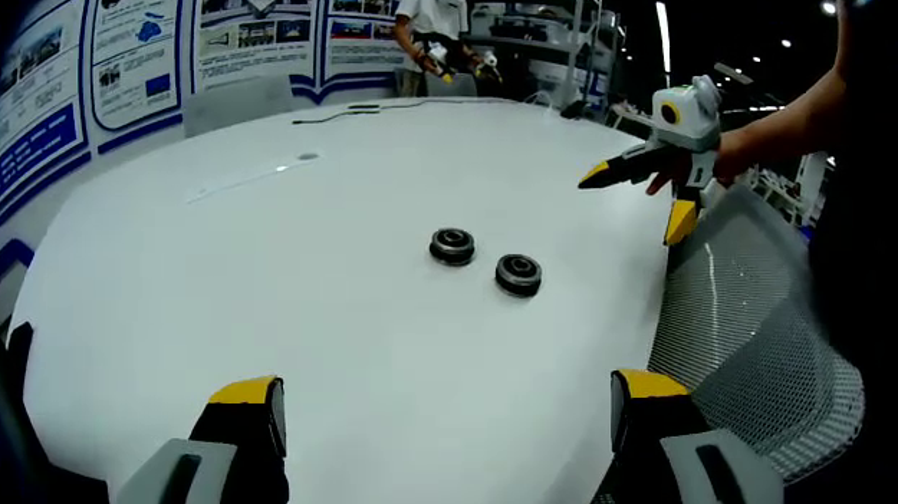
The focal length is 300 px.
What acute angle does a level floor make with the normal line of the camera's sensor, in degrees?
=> 35°
